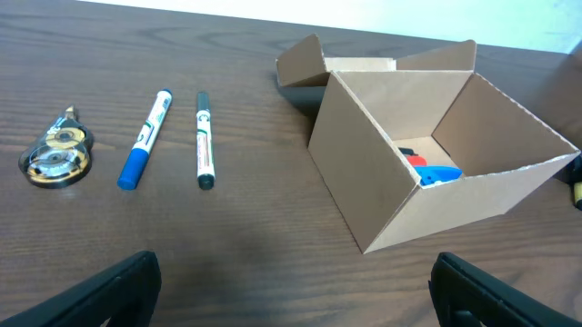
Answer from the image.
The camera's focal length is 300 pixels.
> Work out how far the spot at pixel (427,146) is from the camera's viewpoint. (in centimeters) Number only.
38.1
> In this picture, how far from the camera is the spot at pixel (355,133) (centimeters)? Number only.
24.9
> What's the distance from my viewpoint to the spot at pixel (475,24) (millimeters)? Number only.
696
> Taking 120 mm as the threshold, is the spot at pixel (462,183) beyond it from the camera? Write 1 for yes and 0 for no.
1
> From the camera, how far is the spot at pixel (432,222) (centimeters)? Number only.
25.7
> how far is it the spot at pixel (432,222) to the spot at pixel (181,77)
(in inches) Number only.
13.4
